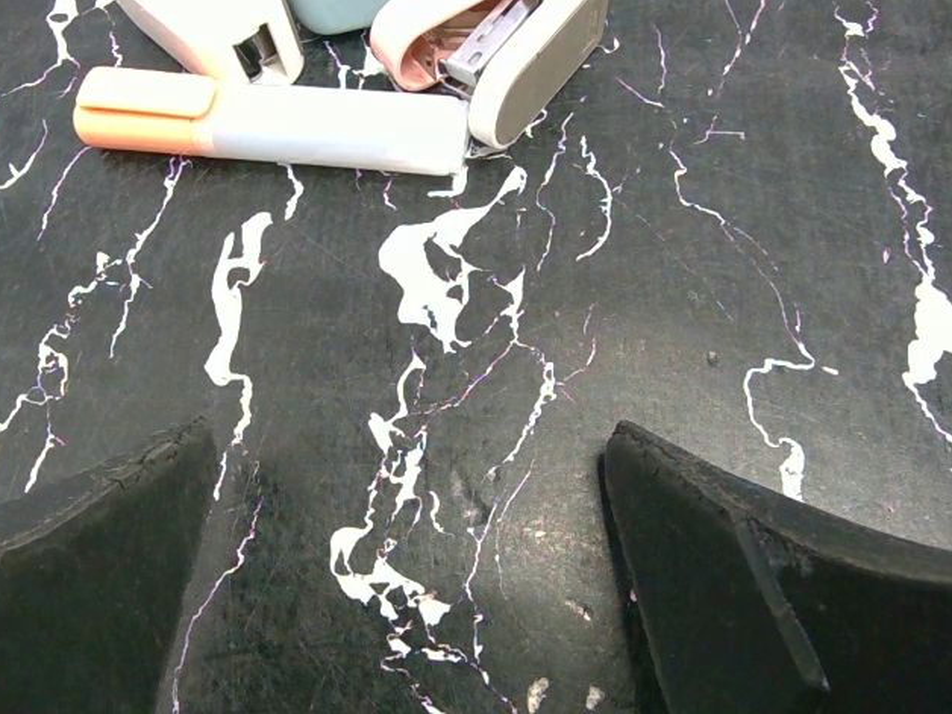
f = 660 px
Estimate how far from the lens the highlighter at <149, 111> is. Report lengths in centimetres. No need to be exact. Around 19 cm.
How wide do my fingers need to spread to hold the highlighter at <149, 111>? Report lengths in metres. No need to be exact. 0.02 m or so.
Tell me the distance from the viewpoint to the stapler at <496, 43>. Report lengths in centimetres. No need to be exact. The stapler at <496, 43> sits about 17 cm away.
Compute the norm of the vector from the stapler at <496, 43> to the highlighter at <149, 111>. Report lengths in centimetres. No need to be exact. approx 10 cm
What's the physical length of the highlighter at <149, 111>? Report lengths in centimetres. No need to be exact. Maybe 11 cm.
